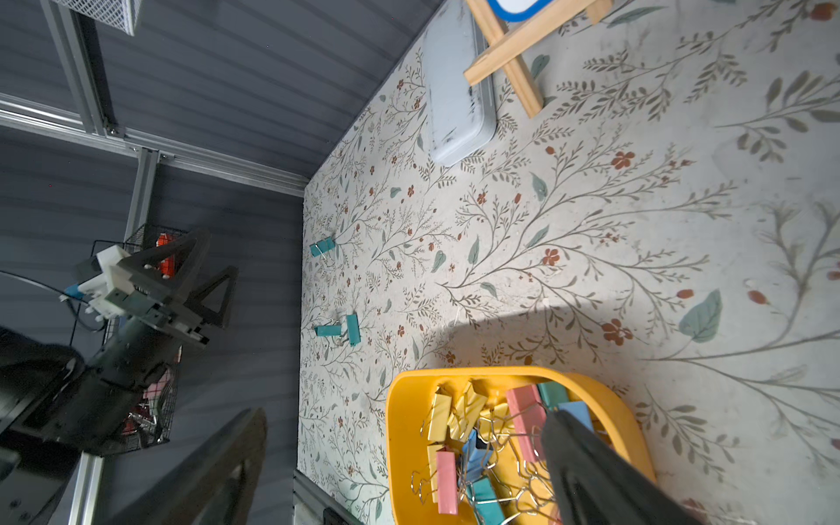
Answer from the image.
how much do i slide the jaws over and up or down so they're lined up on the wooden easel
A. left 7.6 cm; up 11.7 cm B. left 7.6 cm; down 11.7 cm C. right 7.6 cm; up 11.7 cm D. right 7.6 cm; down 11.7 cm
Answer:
C
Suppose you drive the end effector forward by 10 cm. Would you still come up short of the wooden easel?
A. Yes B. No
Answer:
A
